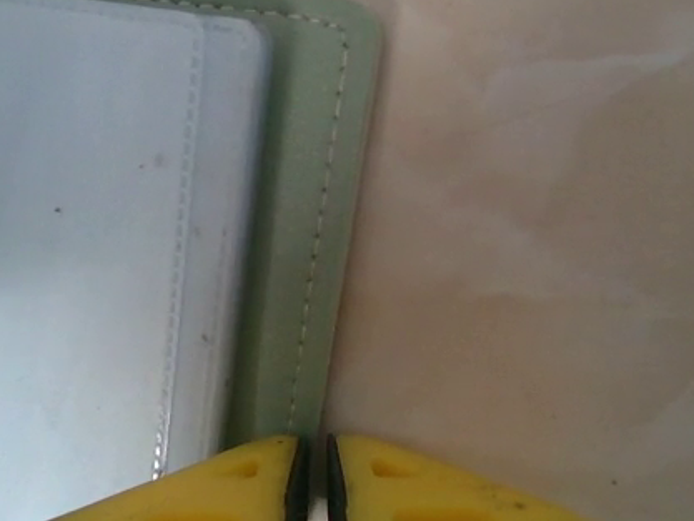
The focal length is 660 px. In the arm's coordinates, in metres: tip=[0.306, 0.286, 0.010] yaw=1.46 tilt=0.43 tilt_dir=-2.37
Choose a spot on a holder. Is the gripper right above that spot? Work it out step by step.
Holder: at (313, 230)
Where the gripper would land: (317, 465)
Gap right in the image ≈ 0.000 m
Gap up in the image ≈ 0.034 m
Image right, in the arm's axes = (cos(yaw), sin(yaw)) = (cos(1.46), sin(1.46)) = (0.111, 0.994)
Image up, in the arm's axes = (-sin(yaw), cos(yaw)) = (-0.994, 0.111)
Move = gap right × image right + gap up × image up = 0.000 × (0.111, 0.994) + 0.034 × (-0.994, 0.111) = (-0.034, 0.004) m
Target = tip + move = (0.306, 0.286) + (-0.034, 0.004) = (0.272, 0.290) m
Distance to move = √((-0.034)² + 0.004²) = 0.034 m
Lined up (within 0.02 m)? 0.034 ≥ 0.02, so no
